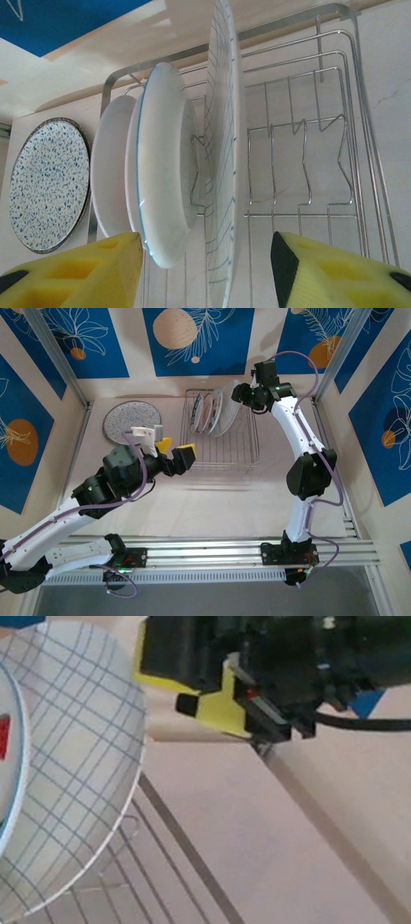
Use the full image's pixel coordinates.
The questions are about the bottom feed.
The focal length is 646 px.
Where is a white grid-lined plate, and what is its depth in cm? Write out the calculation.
Position in the image: (74, 757)
Endpoints: (29, 914), (84, 624)
Apparent size = √((84 - 29)² + (914 - 624)²) = 295 px
Physical size ≈ 23.0 cm
Depth = focal length · physical size / apparent size = 646 · 23.0 / 295 = 50.4 cm
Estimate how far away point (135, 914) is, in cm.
60.0
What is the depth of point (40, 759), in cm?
49.4
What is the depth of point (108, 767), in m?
0.46
